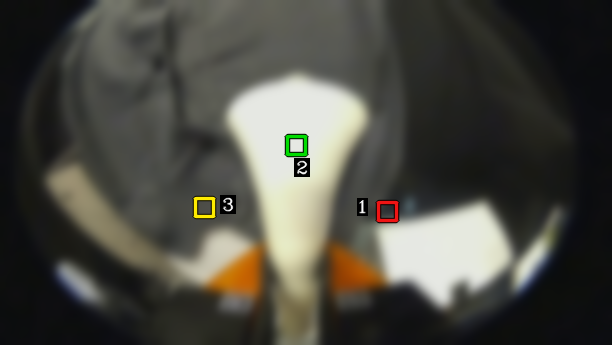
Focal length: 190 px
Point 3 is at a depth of 214 millimeters.
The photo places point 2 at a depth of 125 millimeters.
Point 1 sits 1282 millimeters from the camera.
